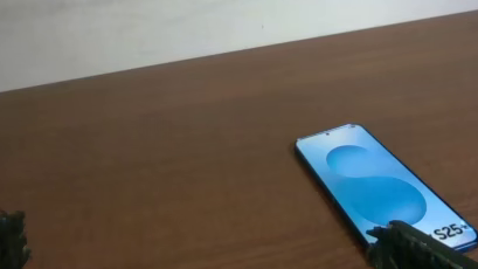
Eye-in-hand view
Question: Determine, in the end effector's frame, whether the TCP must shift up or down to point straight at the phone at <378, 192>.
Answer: down

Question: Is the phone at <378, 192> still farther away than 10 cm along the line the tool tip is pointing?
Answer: yes

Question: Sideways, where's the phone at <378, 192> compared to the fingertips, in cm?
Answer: right by 14.3 cm

